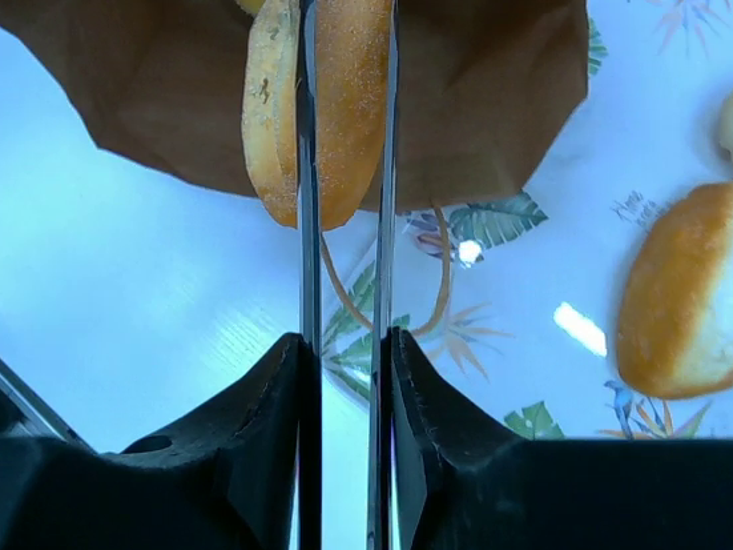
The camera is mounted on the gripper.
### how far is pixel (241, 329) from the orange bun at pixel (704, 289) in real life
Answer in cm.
32.3cm

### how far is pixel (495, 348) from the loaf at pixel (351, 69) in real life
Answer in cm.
25.6cm

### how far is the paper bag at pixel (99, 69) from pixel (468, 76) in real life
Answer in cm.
23.3cm

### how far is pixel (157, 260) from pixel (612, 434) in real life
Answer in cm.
37.7cm

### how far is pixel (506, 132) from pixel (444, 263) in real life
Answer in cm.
11.2cm

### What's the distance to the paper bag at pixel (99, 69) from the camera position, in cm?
29.7cm

